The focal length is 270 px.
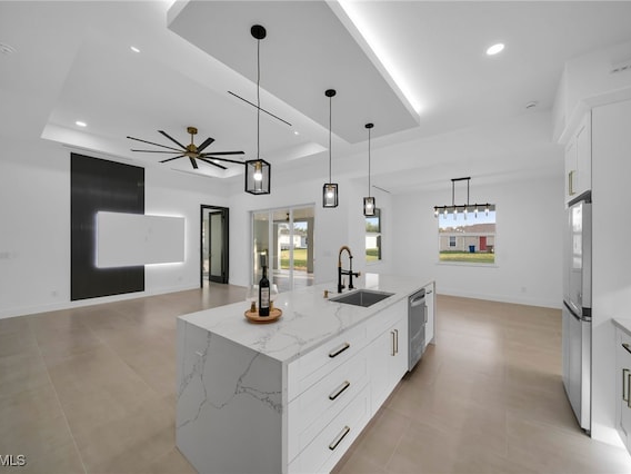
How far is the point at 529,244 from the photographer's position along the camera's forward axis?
5861 millimetres

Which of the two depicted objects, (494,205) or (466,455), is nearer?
(466,455)

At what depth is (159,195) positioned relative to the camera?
255 inches

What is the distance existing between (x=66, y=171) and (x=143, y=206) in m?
1.49

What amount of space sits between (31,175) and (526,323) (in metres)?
8.80

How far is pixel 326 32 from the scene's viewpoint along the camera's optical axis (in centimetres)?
194

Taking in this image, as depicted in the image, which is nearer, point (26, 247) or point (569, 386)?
point (569, 386)

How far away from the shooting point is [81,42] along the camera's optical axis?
2222mm

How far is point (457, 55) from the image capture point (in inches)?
96.8

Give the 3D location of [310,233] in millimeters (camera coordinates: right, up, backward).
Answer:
(-144, 96, -6895)

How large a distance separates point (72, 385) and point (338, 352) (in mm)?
2688

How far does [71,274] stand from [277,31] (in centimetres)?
588

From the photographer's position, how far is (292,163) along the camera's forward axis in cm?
586

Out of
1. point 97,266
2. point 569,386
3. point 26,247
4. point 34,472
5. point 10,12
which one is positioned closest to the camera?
point 34,472

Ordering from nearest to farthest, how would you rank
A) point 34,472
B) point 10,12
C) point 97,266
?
point 34,472 → point 10,12 → point 97,266

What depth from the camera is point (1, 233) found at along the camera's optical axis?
4.32 m

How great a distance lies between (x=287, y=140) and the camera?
17.3ft

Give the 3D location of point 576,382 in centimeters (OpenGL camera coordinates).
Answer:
(201, -112, -220)

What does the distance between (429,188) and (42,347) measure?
7523 millimetres

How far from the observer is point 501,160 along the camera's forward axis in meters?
4.27

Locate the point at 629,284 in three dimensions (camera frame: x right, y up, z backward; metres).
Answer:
(2.15, -0.32, -1.97)

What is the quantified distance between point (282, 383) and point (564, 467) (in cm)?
192
